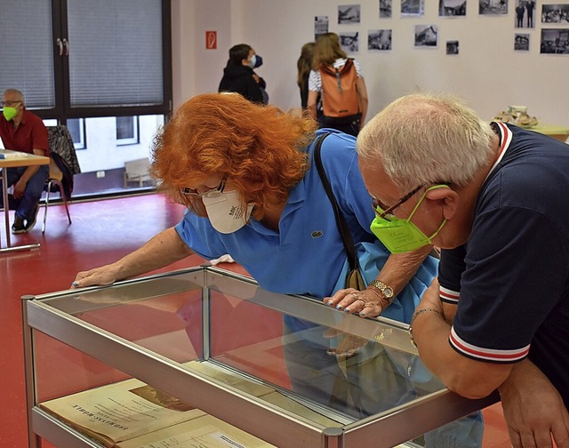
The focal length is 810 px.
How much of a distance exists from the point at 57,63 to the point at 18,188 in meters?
2.22

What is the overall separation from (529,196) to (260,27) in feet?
29.8

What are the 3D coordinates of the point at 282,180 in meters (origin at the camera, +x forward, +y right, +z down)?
(2.02, -0.01, -0.11)

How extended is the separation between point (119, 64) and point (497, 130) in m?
8.53

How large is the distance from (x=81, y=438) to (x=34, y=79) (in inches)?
298

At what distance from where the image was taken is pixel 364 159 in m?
1.32

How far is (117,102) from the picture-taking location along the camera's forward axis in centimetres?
946

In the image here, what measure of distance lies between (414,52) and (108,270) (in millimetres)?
6627

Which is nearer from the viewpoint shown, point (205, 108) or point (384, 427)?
point (384, 427)

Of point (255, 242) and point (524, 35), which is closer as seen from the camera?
point (255, 242)

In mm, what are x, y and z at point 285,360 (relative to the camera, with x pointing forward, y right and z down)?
(1848, 3, 313)

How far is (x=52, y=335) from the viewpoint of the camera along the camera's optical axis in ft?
6.25

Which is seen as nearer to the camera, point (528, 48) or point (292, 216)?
point (292, 216)

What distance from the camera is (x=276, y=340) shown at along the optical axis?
1974 mm

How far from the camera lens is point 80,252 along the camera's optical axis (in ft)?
21.7

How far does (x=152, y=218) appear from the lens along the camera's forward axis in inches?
324

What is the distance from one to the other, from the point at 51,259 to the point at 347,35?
4327mm

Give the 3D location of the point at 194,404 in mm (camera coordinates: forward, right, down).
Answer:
(1509, -169, 338)

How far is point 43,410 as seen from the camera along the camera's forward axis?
198 cm

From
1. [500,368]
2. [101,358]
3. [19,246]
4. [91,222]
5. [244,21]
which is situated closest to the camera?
[500,368]

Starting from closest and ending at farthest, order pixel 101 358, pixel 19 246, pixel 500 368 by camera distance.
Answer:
1. pixel 500 368
2. pixel 101 358
3. pixel 19 246

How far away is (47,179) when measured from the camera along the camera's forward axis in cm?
745

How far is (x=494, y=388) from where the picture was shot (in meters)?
1.32
